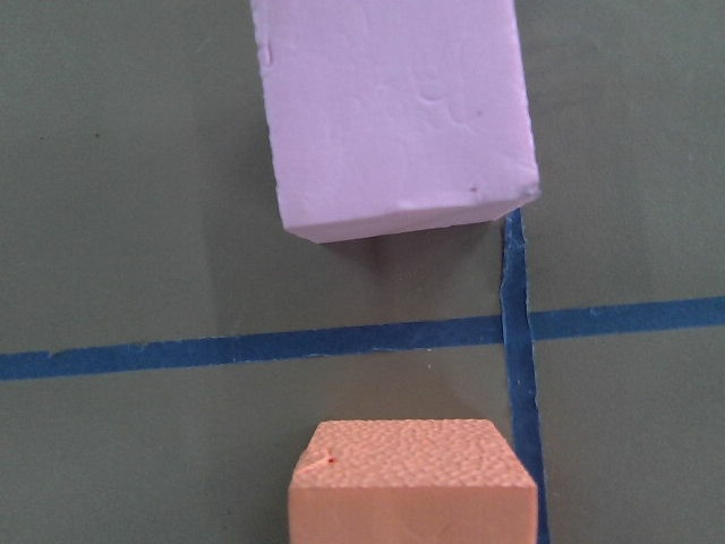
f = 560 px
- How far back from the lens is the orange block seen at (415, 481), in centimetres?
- About 11.5 centimetres.
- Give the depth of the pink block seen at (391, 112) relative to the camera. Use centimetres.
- 11.6 centimetres.
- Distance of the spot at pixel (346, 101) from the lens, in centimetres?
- 11.6 centimetres from the camera.
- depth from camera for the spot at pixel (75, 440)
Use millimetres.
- Around 176 millimetres.
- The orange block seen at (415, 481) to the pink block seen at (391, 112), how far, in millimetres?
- Around 77 millimetres, point to point.
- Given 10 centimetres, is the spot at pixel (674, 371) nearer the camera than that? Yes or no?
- No.
